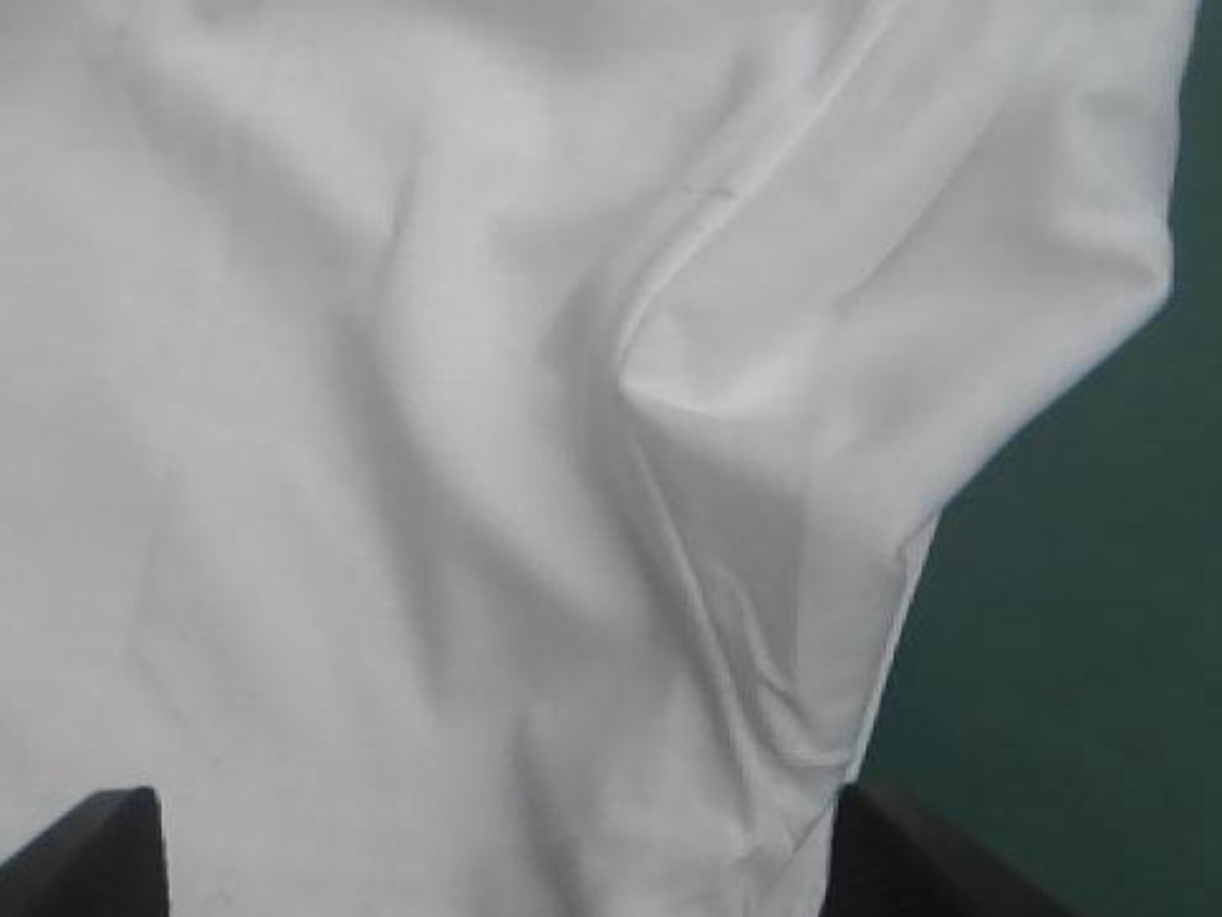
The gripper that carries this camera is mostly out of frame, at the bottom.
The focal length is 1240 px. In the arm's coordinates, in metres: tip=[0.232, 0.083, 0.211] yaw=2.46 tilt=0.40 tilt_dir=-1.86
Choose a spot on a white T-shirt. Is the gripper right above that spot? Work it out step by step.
White T-shirt: pixel (395, 430)
Where the gripper would land: (576, 722)
Offset right in the image ≈ -0.039 m
Offset up in the image ≈ 0.056 m
Image right, in the arm's axes = (cos(yaw), sin(yaw)) = (cos(2.46), sin(2.46)) = (-0.777, 0.630)
Image up, in the arm's axes = (-sin(yaw), cos(yaw)) = (-0.630, -0.777)
Move = offset right * image right + offset up * image up = -0.039 * (-0.777, 0.630) + 0.056 * (-0.630, -0.777) = (-0.005, -0.068) m
New position = tip + move = (0.232, 0.083) + (-0.005, -0.068) = (0.227, 0.015) m
Distance to move = sqrt((-0.005)^2 + (-0.068)^2) = 0.068 m
Lined up (within 0.02 m)? 0.068 >= 0.02, so no
